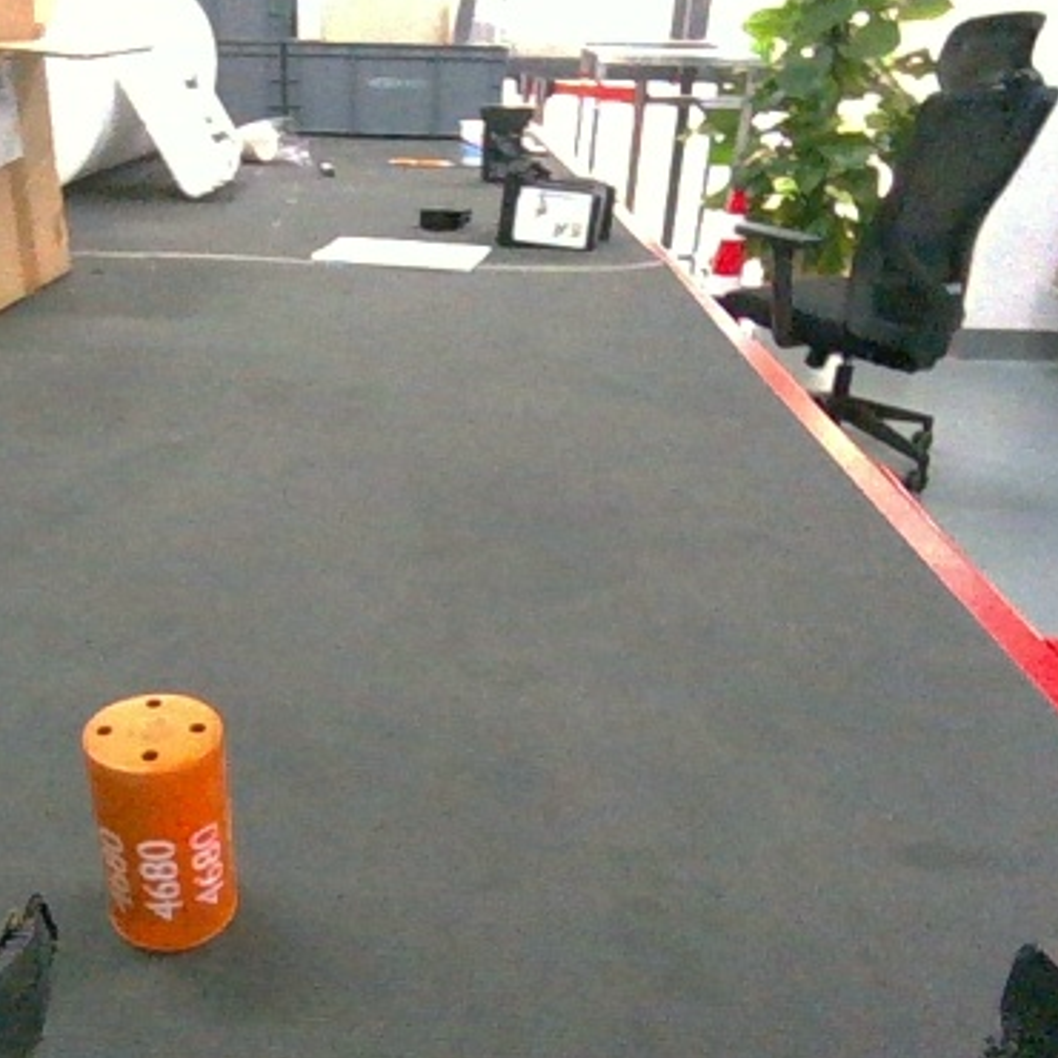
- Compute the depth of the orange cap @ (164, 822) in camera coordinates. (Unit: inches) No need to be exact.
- 15 in
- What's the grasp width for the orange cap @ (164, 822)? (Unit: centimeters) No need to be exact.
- 4 cm
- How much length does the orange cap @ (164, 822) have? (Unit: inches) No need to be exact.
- 4 in
